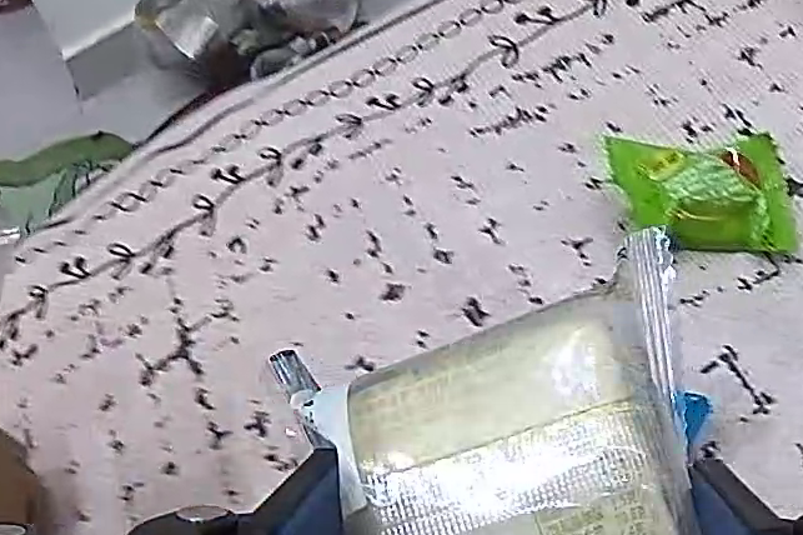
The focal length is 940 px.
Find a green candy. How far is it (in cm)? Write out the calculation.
Position in the image: (726, 199)
Opposite edges: (700, 150), (702, 249)
Size in pixels = √((702 - 700)² + (249 - 150)²) = 99 px
True size ≈ 3.1 cm
Depth = focal length · true size / size in pixels = 940 · 3.1 / 99 = 29.4 cm
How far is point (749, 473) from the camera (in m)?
0.246
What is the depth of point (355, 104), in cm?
38.0
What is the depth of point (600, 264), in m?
0.300
